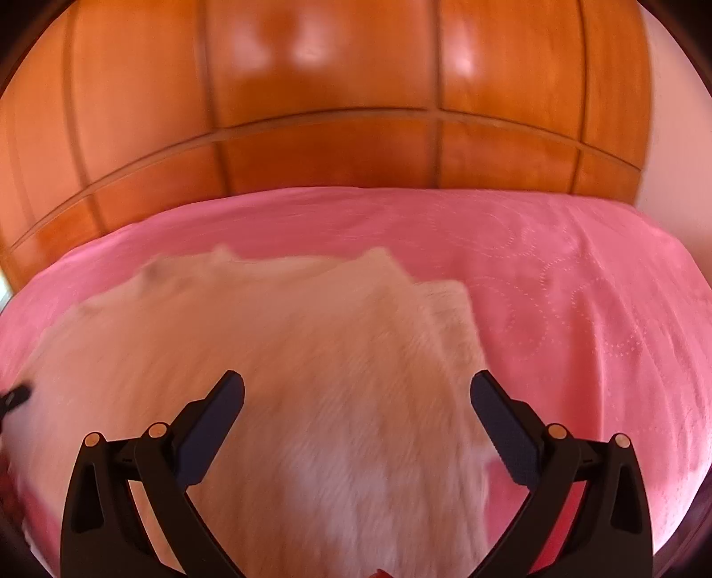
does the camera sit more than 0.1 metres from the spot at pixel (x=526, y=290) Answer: Yes
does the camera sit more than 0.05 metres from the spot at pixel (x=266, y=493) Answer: Yes
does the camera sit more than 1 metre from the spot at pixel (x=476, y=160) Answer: No
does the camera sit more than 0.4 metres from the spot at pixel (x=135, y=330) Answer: No
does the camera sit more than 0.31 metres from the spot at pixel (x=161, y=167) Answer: Yes
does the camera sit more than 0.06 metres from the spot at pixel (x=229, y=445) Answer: Yes
